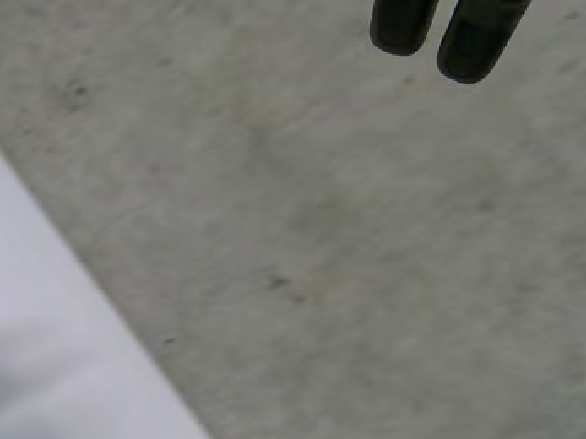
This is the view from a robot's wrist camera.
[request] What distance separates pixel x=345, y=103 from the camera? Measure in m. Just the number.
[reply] 0.470
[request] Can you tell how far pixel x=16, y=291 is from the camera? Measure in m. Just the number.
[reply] 0.355
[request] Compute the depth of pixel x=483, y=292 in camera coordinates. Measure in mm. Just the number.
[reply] 464
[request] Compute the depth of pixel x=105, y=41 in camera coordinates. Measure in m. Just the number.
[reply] 0.481
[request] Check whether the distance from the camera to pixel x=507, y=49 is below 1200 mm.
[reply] Yes
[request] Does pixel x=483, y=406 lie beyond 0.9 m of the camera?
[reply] No
